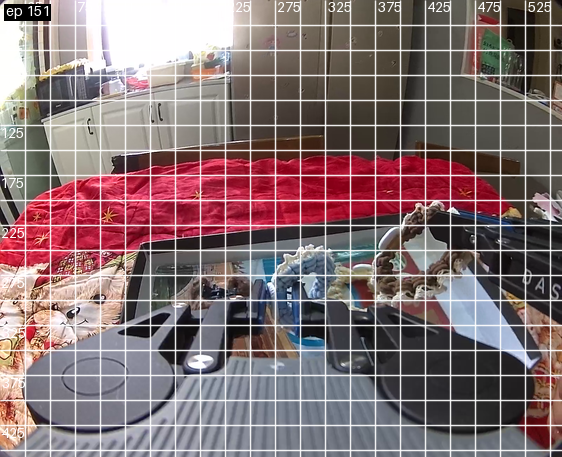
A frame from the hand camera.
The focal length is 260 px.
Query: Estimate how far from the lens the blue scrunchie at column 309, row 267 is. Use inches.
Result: 6 inches
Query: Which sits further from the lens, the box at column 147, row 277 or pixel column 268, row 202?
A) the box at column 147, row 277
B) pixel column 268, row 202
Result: B
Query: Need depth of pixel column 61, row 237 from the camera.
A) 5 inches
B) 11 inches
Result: B
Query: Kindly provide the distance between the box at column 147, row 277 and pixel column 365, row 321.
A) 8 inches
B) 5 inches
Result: A
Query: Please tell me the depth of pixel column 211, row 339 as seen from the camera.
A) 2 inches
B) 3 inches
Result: B
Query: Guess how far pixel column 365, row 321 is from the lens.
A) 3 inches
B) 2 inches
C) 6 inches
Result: A
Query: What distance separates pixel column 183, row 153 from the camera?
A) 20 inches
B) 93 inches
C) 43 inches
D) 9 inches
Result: A
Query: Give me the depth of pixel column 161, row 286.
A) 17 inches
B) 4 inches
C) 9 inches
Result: C
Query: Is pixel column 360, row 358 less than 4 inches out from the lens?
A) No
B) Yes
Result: B
